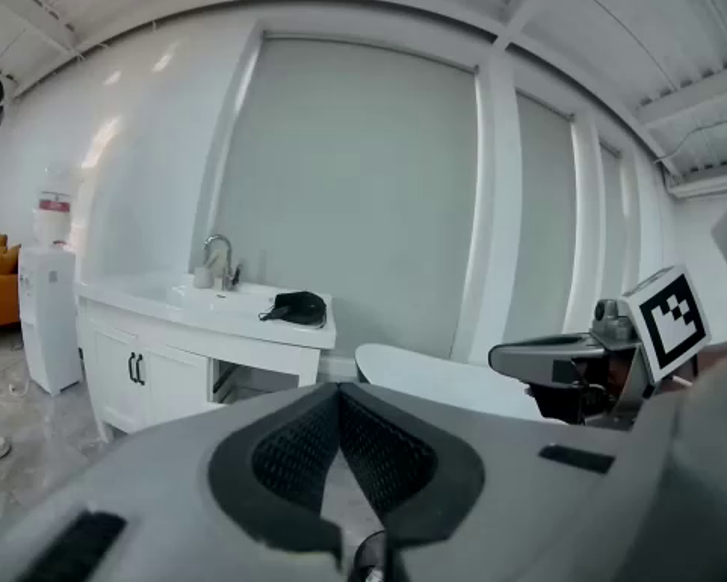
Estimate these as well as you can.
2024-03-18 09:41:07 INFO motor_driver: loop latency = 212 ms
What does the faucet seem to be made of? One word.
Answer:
Metal
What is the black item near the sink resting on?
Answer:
It is resting on a white countertop.
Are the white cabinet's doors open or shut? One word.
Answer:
Shut
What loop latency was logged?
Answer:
The logged loop latency was 212 ms.
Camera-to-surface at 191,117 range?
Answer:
Around 87.2 cm.
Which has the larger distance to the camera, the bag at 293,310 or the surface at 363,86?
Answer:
The surface at 363,86 is the farther one.
